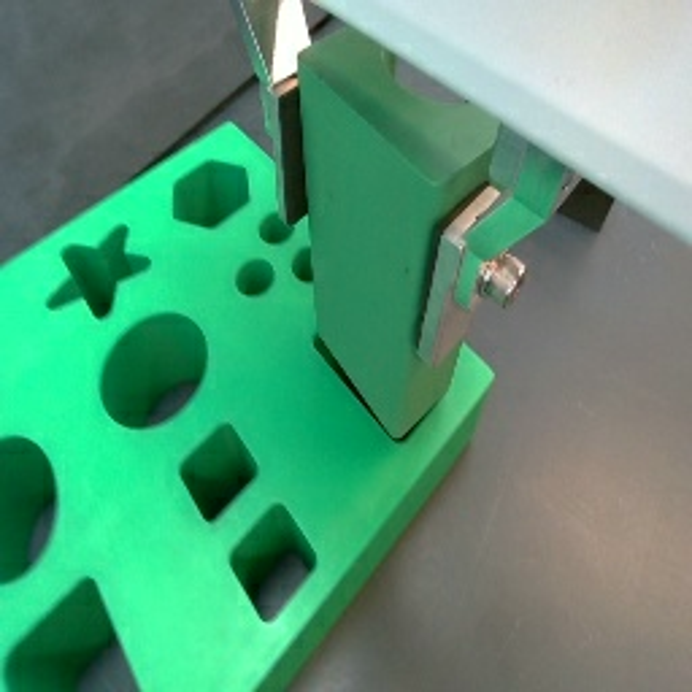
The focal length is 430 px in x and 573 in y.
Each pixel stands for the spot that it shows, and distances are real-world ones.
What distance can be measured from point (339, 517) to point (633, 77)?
148mm

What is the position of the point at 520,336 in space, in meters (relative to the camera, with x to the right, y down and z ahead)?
(0.119, -0.006, 0.276)

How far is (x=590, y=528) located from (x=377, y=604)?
0.116 m

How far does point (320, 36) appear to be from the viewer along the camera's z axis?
46.4cm

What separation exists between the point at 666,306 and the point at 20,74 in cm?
47.2

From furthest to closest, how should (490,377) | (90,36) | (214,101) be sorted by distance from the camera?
(214,101) → (90,36) → (490,377)

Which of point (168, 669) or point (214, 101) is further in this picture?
point (214, 101)

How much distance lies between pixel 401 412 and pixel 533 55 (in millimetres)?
118

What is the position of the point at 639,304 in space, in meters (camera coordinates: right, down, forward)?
(0.206, -0.023, 0.286)

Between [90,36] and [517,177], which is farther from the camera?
[90,36]

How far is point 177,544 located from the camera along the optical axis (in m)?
0.171

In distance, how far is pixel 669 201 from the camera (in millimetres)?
55

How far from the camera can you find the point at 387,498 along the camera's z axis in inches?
7.00

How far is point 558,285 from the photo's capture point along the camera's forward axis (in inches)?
11.62

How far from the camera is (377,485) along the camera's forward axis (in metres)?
0.180

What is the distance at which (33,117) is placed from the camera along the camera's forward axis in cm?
30.9

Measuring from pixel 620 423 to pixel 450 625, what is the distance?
13.8 cm

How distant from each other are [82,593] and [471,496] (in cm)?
18.6

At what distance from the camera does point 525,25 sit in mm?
62

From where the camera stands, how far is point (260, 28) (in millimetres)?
125

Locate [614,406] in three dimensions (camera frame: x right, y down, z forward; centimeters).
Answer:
(16.6, 2.6, 25.1)

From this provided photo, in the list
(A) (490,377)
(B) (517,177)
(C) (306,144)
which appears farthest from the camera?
(A) (490,377)

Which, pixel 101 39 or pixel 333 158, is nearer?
pixel 333 158
